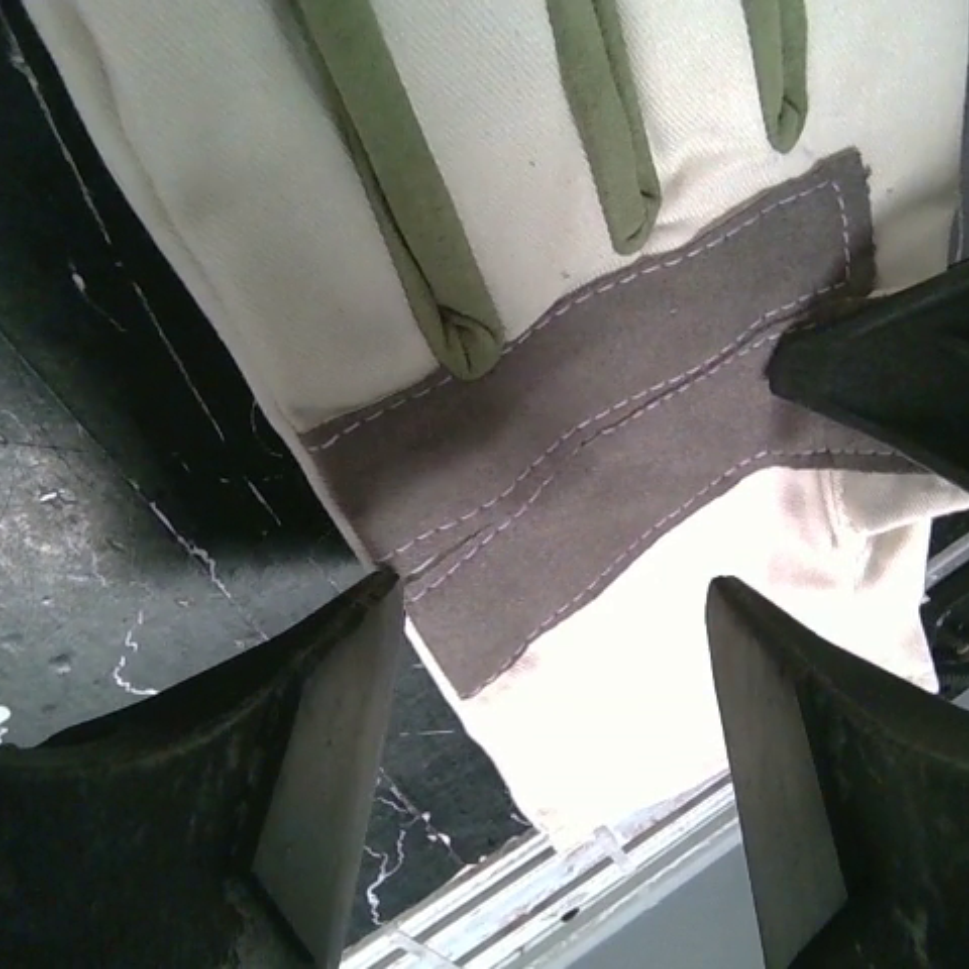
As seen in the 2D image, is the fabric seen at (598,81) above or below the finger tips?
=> above
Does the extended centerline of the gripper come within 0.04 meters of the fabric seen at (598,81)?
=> no
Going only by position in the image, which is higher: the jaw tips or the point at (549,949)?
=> the jaw tips
